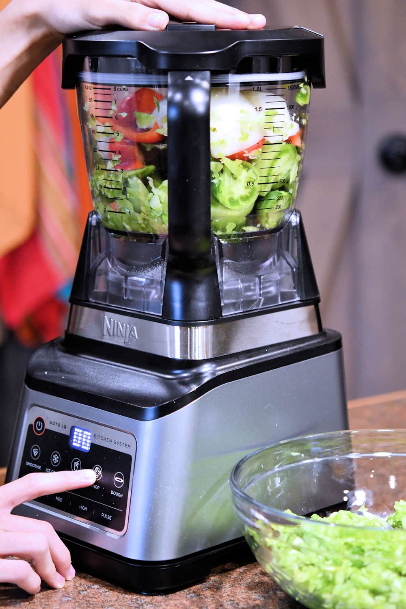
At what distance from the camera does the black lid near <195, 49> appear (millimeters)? 821 mm.
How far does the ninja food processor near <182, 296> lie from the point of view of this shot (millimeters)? 877 mm.
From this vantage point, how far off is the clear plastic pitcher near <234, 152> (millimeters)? 874 mm.
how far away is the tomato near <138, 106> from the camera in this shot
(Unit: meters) 0.878 m.
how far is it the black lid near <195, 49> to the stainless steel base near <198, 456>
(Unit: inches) 11.4 in.
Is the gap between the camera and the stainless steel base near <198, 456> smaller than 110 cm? Yes.
